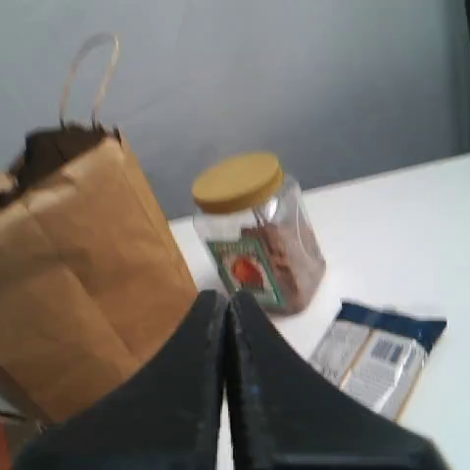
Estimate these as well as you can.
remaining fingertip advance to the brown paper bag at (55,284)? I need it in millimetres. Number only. 194
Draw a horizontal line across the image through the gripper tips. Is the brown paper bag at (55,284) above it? yes
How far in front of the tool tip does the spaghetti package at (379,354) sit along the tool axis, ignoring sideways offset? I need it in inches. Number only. 9.2
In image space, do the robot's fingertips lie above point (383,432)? yes
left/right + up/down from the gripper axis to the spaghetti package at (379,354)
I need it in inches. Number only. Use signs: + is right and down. +5.3, +6.9
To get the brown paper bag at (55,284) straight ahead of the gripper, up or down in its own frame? down
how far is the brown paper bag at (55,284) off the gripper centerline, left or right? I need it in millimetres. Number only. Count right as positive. -111
